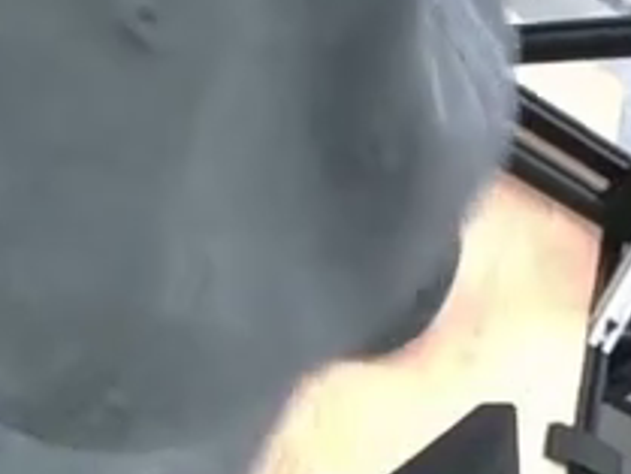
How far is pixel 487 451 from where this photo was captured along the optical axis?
0.296 feet

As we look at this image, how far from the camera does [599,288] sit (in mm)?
725

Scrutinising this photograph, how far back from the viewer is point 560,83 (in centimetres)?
82.5

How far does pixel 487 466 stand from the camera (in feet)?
0.284

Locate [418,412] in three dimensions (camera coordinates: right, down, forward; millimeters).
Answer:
(64, 107, 600)

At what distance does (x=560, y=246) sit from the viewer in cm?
73.1

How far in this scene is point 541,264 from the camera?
2.340 ft

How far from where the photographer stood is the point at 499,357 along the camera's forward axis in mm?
650

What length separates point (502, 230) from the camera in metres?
0.714

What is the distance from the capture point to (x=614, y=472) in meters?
0.620
